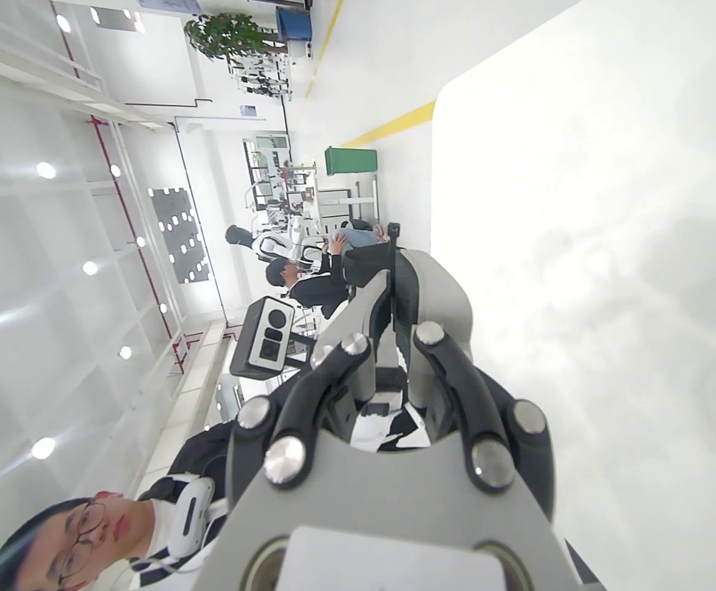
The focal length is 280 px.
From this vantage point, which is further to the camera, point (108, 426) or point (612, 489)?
point (108, 426)

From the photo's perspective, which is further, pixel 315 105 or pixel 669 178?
pixel 315 105

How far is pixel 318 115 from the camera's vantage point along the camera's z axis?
4.728 m

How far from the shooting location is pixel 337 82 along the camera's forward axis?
331.8 centimetres

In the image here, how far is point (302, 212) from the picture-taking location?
9.986 feet

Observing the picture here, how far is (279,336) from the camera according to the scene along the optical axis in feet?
0.903

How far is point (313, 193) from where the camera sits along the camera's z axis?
2649 millimetres

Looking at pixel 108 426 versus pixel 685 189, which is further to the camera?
pixel 108 426

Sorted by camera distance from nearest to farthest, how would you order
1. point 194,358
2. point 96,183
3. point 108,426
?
1. point 108,426
2. point 96,183
3. point 194,358

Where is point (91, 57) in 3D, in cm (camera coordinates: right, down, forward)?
(-449.2, -407.8, 480.3)

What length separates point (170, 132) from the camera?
5.703 metres

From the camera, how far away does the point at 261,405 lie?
78 millimetres

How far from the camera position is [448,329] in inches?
3.69

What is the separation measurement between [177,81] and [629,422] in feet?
24.482

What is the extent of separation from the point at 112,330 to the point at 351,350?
623.4cm

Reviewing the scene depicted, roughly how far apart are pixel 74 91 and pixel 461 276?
626.7 cm

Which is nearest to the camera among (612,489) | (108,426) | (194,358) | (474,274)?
(612,489)

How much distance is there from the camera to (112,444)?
4659 mm

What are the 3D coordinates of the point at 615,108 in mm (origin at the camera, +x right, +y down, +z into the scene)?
(219, -159, 190)

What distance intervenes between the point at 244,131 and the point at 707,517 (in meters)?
7.352

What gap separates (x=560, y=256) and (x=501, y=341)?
162 mm

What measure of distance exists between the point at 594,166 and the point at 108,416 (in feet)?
20.209

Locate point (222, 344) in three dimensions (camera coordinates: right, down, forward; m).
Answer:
(-2.956, 1.023, 6.658)
